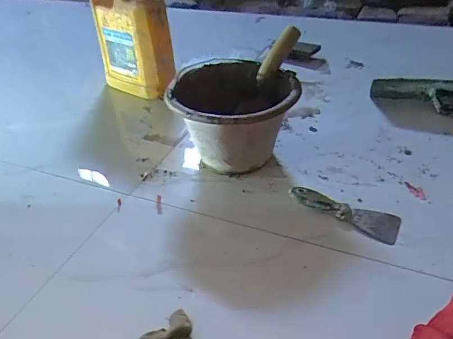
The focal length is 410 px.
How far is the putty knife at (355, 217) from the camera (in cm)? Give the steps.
Opposite edges: (288, 193), (399, 230)
Real size parallel to the image plane ≈ 20.5 cm
Size in pixels = √((399 - 288)² + (230 - 193)²) = 117 px
Distance = focal length × real size / size in pixels = 410 × 20.5 / 117 = 71.8 cm
